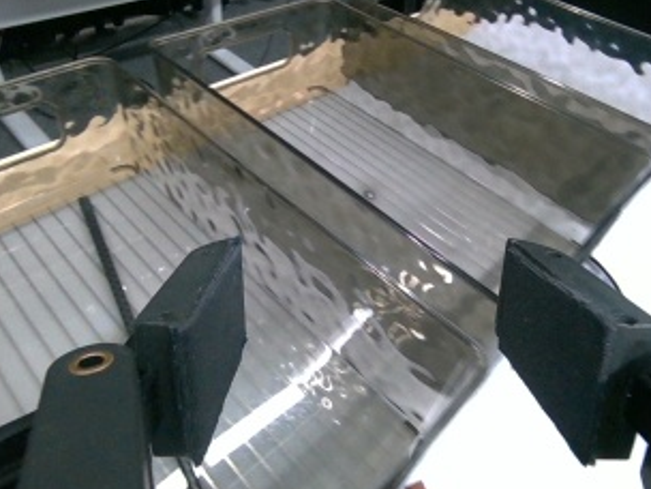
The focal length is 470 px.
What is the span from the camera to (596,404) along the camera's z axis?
7.1 centimetres

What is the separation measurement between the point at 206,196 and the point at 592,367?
214mm

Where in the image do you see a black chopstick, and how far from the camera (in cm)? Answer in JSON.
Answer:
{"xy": [108, 267], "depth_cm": 25.2}

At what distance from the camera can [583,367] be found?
7.3 cm

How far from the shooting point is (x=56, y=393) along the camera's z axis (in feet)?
0.194

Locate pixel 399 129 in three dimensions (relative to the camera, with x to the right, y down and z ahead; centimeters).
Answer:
(5.9, -9.1, 36.6)

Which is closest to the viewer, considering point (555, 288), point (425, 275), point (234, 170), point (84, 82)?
point (555, 288)

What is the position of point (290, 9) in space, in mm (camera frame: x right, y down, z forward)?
(-26, -172, 338)

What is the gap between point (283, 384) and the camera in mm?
219

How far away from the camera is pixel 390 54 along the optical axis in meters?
0.338

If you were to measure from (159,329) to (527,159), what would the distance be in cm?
29.0

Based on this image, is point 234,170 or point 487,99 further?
point 487,99

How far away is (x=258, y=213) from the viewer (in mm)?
219

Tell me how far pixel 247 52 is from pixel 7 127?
0.792 meters

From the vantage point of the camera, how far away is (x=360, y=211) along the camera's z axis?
0.663 ft

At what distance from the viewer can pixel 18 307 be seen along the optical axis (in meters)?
0.234

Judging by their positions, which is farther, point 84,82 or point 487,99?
point 487,99

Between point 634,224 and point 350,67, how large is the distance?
243mm
